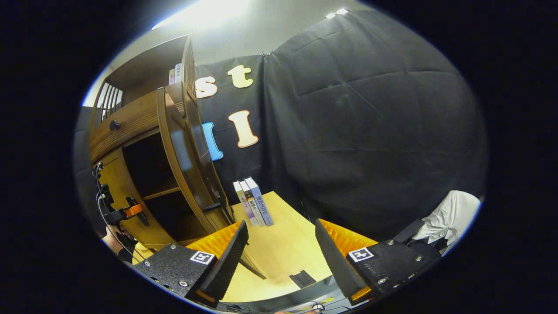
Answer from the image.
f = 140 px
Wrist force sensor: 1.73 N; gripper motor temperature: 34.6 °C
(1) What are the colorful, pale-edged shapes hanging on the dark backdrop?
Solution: Decorative letters
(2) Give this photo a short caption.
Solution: Gripper facing a brown cabinet and tabletop
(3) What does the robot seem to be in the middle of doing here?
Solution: Possibly handling or shelving books
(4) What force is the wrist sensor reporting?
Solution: The wrist sensor is reporting a force of 1.73 N.
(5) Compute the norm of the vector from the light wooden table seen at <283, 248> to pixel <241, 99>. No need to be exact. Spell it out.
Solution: one hundred seventeen centimetres
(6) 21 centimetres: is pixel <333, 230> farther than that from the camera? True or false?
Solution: false
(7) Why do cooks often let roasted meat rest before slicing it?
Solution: Resting helps the meat hold on to its juices when it is cut.
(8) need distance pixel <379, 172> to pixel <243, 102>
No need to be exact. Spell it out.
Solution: one hundred nine centimetres
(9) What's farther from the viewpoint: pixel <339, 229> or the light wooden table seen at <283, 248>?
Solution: the light wooden table seen at <283, 248>
